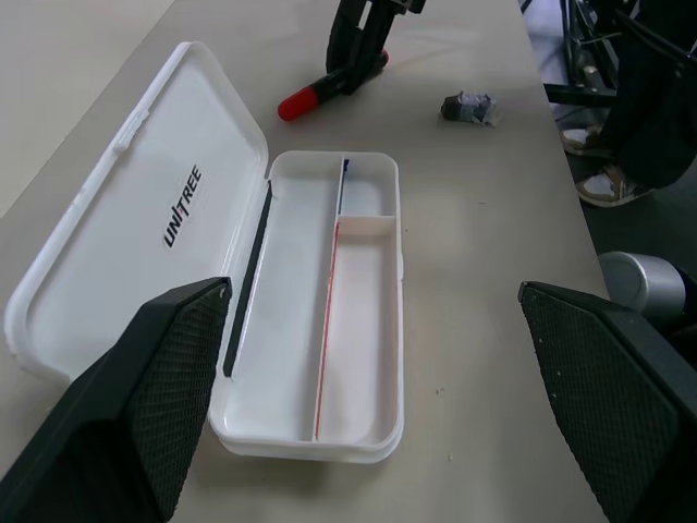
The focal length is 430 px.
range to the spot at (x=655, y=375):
6 cm.
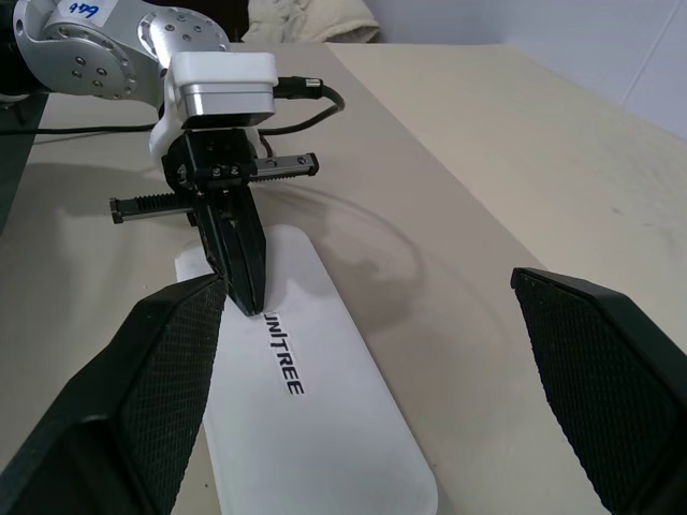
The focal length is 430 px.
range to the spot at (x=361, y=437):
20 cm.
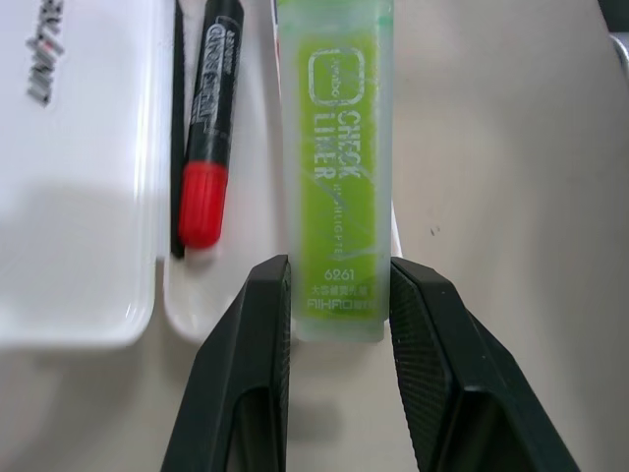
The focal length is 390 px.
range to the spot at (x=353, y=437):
13 cm.
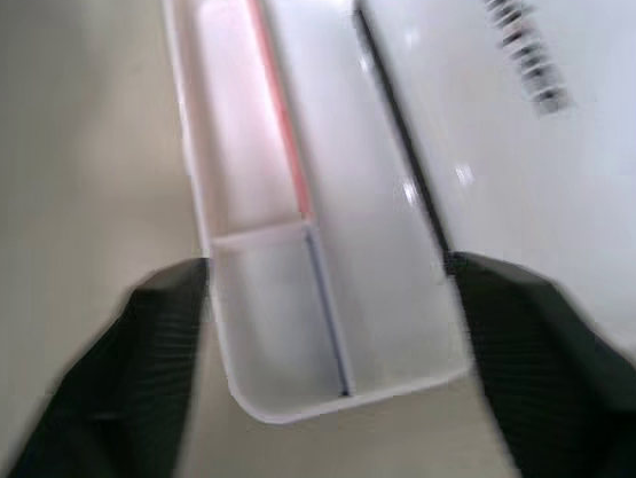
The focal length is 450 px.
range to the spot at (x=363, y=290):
17 cm.
